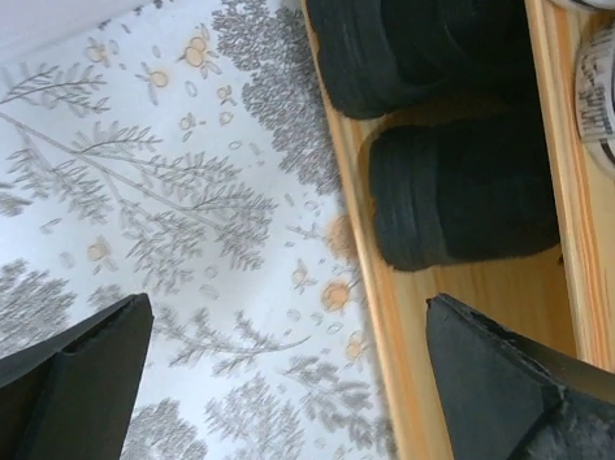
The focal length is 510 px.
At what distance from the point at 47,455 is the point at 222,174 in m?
0.213

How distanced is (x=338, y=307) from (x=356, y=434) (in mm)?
86

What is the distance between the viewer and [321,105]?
317 mm

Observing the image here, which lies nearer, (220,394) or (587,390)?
(587,390)

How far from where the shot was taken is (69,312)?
0.808ft

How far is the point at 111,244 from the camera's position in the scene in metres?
0.256

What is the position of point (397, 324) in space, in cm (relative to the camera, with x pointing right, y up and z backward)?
(5.7, -6.1, -32.8)

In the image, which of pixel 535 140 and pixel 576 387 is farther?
pixel 535 140

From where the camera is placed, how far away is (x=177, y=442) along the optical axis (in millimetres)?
273

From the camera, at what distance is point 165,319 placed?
10.61 inches

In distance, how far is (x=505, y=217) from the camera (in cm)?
26.0

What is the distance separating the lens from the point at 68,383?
9.2 cm

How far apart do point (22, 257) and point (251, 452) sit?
0.167m

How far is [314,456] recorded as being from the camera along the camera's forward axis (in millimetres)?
314

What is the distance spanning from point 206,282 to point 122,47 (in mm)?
131

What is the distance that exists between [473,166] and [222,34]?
0.508 ft

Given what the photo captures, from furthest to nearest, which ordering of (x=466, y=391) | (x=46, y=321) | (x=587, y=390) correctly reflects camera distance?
(x=46, y=321) > (x=466, y=391) > (x=587, y=390)

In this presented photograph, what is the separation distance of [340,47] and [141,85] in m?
0.104

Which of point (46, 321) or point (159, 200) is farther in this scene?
point (159, 200)

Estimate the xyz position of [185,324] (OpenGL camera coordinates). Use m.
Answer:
(-0.067, -0.051, -0.275)

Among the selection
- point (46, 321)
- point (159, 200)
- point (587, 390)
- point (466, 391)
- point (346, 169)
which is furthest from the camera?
point (346, 169)

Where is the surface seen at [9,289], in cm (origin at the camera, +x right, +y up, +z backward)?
(-14.1, -2.8, -23.3)

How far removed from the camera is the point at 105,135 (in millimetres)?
255
